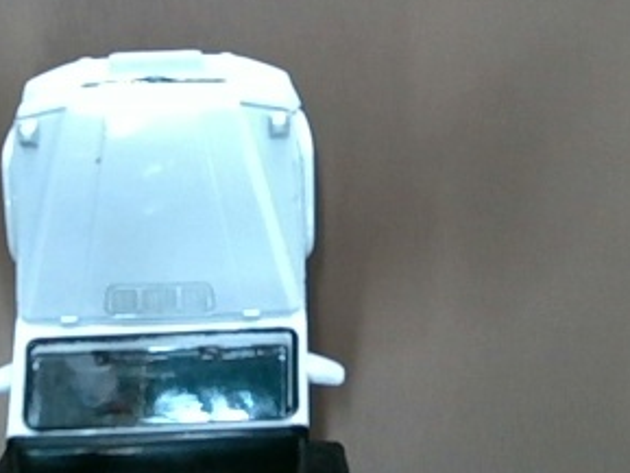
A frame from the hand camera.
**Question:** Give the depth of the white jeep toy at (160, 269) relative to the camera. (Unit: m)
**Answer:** 0.130

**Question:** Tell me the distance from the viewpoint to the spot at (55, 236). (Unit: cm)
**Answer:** 12.8

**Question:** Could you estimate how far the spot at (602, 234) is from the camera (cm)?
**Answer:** 16.8

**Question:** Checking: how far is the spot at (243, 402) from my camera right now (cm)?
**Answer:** 12.9

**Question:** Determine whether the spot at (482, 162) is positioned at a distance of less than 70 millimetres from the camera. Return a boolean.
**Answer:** False

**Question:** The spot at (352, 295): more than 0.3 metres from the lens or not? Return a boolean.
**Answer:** False

